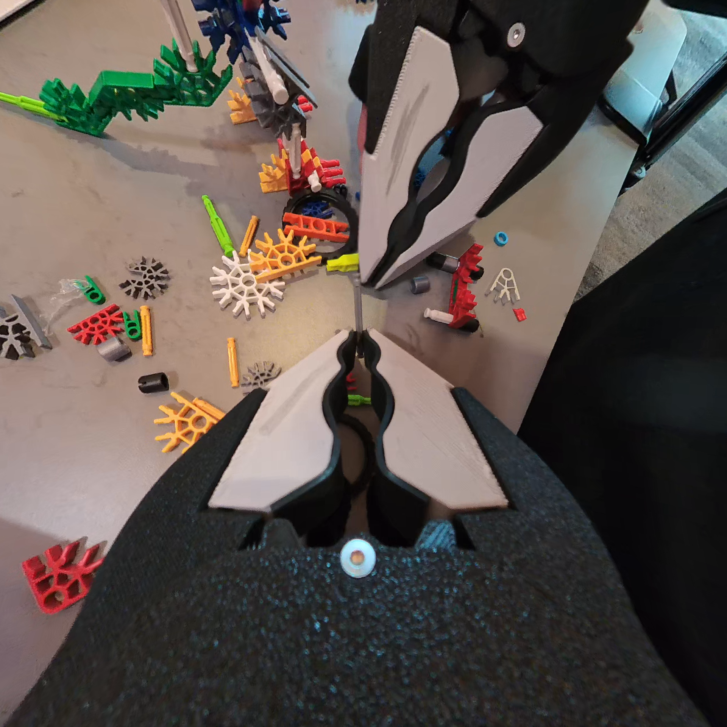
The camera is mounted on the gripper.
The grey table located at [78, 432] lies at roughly 13.8 cm from the camera.
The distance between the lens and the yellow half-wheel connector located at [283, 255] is 16.4 cm.
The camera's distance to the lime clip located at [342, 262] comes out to 17.6 cm.
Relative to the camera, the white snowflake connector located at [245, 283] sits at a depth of 16.9 cm.
